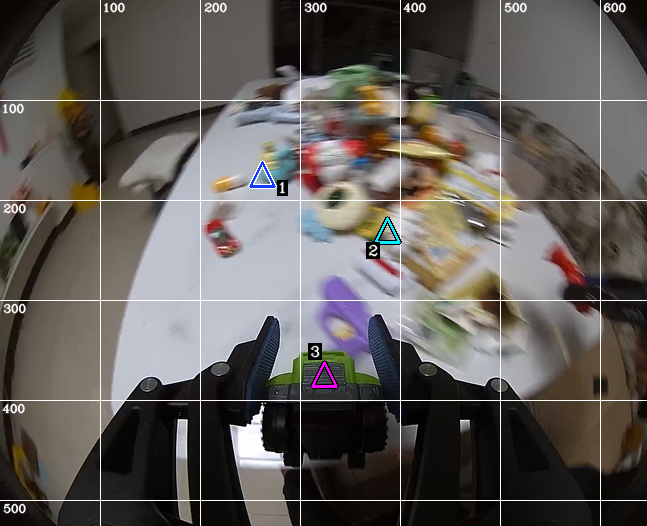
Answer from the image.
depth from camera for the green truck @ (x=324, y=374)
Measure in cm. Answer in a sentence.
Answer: In camera coordinates, the green truck @ (x=324, y=374) has a depth of 9 centimeters.
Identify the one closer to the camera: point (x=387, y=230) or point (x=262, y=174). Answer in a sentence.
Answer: For point (x=387, y=230) versus point (x=262, y=174), closer to the camera is point (x=387, y=230).
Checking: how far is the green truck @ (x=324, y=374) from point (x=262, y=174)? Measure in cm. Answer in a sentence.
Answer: The green truck @ (x=324, y=374) and point (x=262, y=174) are 37 centimeters apart.
